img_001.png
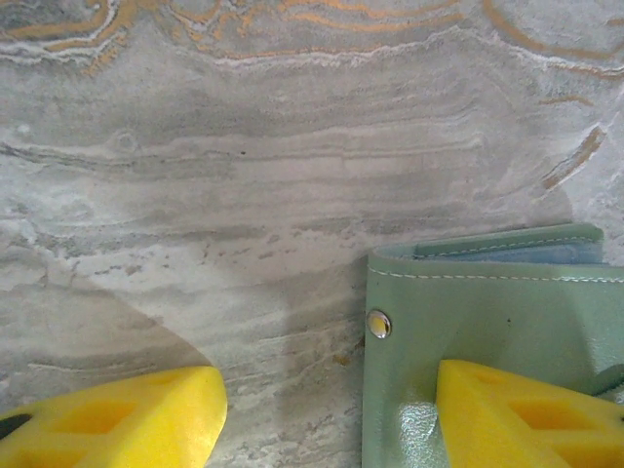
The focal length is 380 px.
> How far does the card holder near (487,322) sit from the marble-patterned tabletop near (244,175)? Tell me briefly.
Roughly 6.5 cm in a straight line.
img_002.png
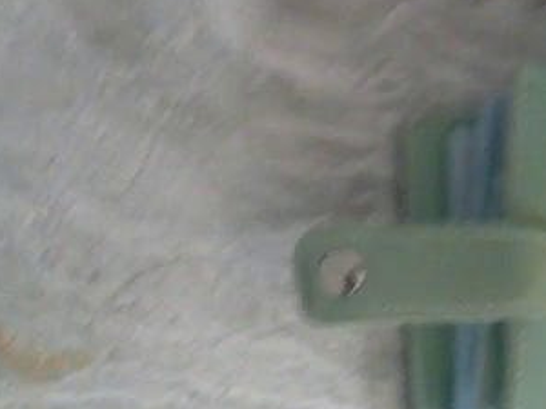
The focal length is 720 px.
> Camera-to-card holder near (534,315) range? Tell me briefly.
17.3 cm or so.
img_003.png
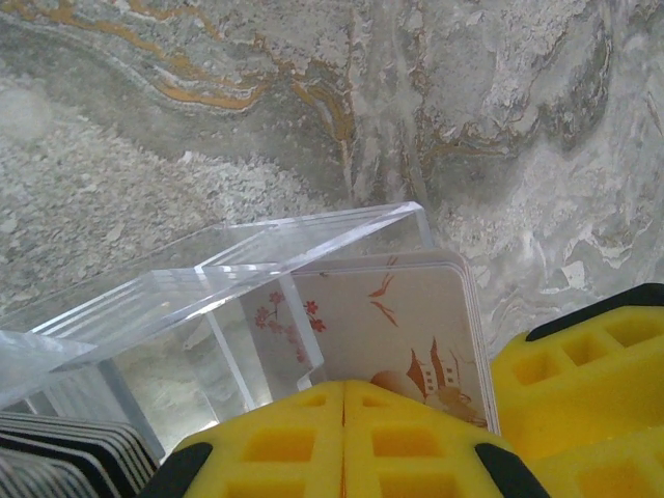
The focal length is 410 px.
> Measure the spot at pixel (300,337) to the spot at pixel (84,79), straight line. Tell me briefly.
I'd say 8.7 cm.
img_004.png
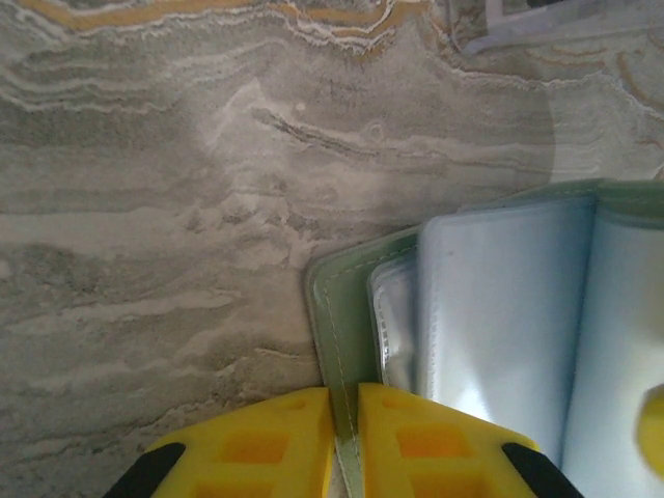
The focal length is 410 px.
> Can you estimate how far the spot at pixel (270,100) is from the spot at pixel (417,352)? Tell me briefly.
Looks like 5.8 cm.
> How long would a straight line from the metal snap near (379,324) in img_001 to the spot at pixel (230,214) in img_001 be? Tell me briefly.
Around 4.1 cm.
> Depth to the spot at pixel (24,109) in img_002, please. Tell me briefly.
Approximately 15.6 cm.
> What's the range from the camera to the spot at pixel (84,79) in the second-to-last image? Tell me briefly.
I'd estimate 10.4 cm.
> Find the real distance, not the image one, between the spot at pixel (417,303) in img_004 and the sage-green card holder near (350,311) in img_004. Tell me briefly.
Approximately 1.4 cm.
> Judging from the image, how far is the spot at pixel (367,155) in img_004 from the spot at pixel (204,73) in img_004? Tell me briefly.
I'd say 3.4 cm.
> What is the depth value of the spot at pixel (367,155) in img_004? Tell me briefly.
Roughly 8.3 cm from the viewpoint.
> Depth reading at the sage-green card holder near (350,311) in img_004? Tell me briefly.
The depth is 8.5 cm.
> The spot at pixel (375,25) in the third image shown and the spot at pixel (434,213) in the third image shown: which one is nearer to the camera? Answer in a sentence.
The spot at pixel (375,25) in the third image shown is closer to the camera.
